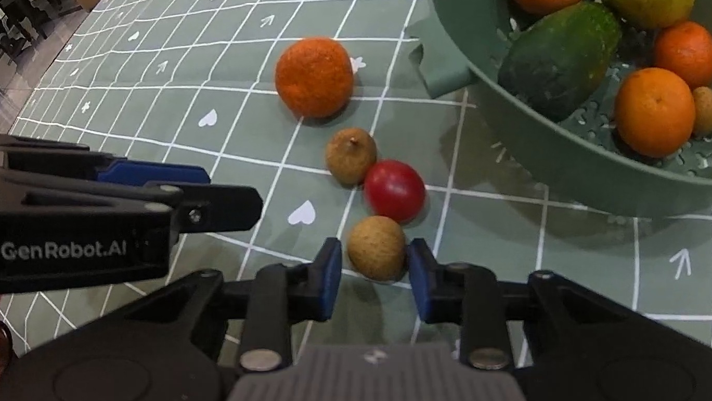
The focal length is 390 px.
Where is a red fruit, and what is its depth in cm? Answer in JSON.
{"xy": [394, 188], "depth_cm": 17.0}
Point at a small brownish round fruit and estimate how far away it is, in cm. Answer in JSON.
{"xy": [350, 150], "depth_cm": 18.5}
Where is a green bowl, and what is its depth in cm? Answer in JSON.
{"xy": [469, 24], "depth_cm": 18.1}
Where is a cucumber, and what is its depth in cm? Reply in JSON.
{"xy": [556, 63], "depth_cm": 11.1}
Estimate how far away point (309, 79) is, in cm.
20.2
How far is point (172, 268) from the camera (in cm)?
19.9
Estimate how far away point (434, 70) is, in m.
0.120
